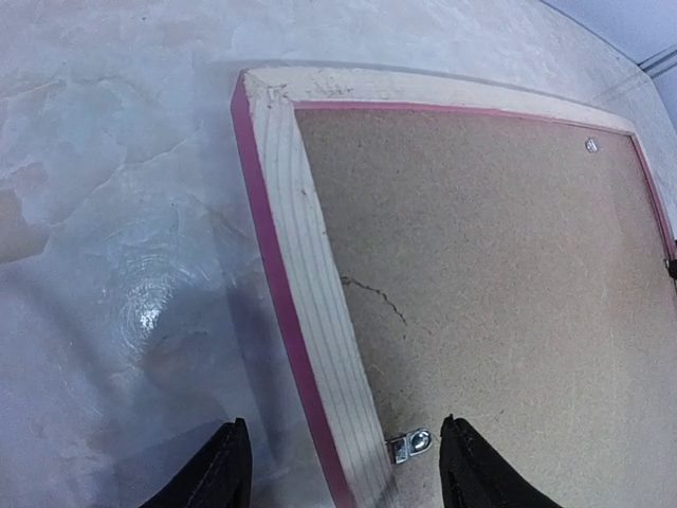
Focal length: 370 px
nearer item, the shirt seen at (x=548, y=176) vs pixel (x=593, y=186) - shirt not found
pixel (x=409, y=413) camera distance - 10.8 centimetres
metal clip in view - yes
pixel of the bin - bin not found
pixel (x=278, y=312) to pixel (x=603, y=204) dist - 20.3 centimetres
